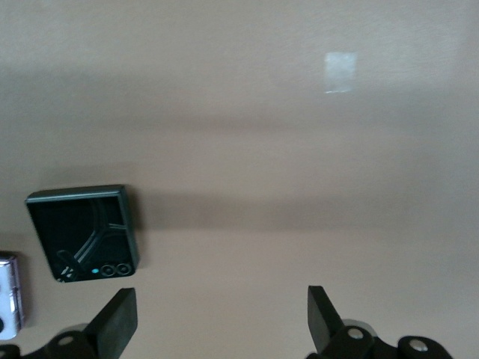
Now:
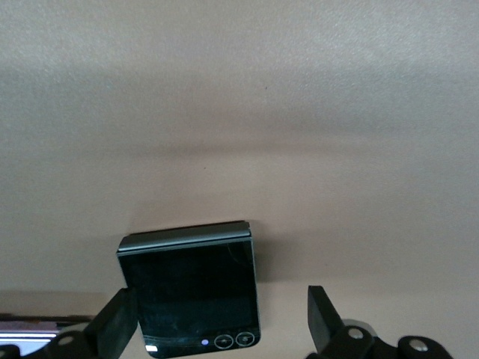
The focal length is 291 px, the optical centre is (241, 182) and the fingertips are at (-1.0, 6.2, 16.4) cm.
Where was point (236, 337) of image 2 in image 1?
[116, 267]
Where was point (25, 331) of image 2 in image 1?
out of view
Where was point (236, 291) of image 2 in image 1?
[113, 232]
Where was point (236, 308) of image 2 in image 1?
[114, 246]
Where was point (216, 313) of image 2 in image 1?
[100, 249]
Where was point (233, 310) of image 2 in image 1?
[113, 247]
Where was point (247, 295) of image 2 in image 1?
[121, 236]
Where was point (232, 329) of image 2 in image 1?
[113, 261]
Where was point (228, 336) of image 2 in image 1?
[110, 266]
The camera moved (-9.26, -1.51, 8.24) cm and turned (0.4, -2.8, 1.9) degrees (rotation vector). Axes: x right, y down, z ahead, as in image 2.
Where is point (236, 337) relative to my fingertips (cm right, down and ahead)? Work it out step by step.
In image 1: (116, 267)
Lens distortion: small
Without the rotation = (116, 267) rotated by (-0.4, 2.8, -1.9) degrees = (135, 271)
Parallax in x = 135 - 236 = -101 px
Pixels from centre = 135 - 241 = -106 px
Depth = (focal length * move right - pixels from centre * move ahead) / parallax = (291 * (-9.26) - (-106) * 8.24) / (-101) = (-2694.66 - (-873.44)) / (-101) = -1821.22 / (-101) = 18.0 cm
Right of the camera = (x - centre x) * depth / focal length = (236 - 241) * 18.0 / 291 = -0.3 cm
Down from the camera = (y - centre y) * depth / focal length = (337 - 182) * 18.0 / 291 = 9.6 cm
From the fingertips = (right, down, depth) - fingertips = (-0.3, 9.6, 18.0) - (-1.0, 6.2, 16.4) = (0.7, 3.4, 1.6) cm
Between the fingers? no
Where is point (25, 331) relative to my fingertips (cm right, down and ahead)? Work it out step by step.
In image 1: out of view, so can't triangulate
Estimated depth: about 17.1 cm
Right of the camera = (x - centre x) * depth / focal length = (25 - 241) * 17.1 / 291 = -12.7 cm
Down from the camera = (y - centre y) * depth / focal length = (331 - 182) * 17.1 / 291 = 8.8 cm
From the fingertips = (right, down, depth) - fingertips = (-12.7, 8.8, 17.1) - (-1.0, 6.2, 16.4) = (-11.7, 2.6, 0.7) cm
Between the fingers? no
